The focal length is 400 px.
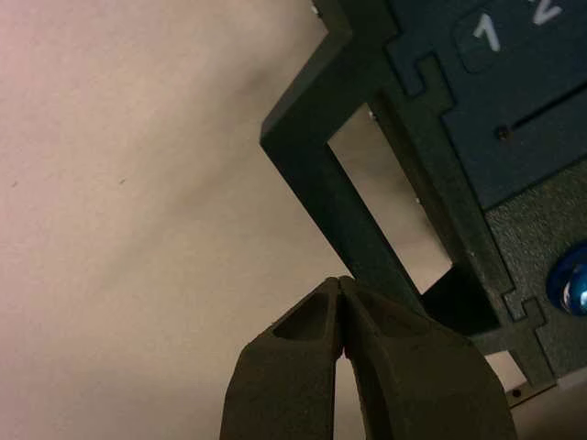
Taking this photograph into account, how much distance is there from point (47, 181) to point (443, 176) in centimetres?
19.5

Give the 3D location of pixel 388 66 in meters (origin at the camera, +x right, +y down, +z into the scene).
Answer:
(0.027, -0.043, 0.110)

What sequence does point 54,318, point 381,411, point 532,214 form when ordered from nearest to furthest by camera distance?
point 381,411 → point 532,214 → point 54,318

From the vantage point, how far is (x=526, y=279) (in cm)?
14.9

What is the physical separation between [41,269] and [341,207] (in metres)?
0.195

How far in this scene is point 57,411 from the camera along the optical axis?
11.52 inches

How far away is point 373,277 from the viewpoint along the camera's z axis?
0.485ft

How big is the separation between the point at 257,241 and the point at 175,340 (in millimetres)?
94

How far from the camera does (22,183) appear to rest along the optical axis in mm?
211

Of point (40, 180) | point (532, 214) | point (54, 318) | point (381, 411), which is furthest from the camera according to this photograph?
point (54, 318)

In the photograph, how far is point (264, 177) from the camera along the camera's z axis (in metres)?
0.215

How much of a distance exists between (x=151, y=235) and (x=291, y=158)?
135 mm

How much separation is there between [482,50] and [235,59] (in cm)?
11.5

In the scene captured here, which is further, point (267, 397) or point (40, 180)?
point (40, 180)

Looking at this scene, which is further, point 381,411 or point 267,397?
point 381,411

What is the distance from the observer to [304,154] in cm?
12.2

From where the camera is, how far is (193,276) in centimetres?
24.3

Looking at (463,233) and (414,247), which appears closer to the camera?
(463,233)

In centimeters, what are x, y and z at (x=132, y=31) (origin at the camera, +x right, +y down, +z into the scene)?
(-7.1, -8.4, 18.0)

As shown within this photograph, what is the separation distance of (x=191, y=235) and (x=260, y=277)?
4.9 cm

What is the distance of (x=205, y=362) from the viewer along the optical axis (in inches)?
10.92

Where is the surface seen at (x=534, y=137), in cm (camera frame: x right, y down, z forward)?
(7.7, -2.6, 12.2)

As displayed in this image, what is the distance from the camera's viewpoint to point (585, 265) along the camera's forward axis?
138 mm
